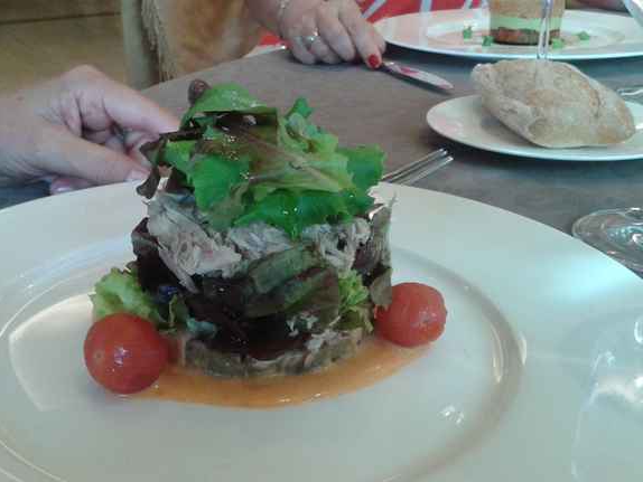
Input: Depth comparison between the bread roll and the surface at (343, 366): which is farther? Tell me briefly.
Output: My answer is the bread roll.
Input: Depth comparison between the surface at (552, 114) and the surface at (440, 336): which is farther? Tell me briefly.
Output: My answer is the surface at (552, 114).
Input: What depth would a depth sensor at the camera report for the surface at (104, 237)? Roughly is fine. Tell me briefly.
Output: 0.53 m or so.
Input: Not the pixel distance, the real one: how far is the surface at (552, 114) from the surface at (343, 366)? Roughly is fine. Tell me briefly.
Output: It's about 0.21 m.
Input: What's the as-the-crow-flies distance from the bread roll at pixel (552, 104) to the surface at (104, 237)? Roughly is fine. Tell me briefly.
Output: About 0.25 m apart.
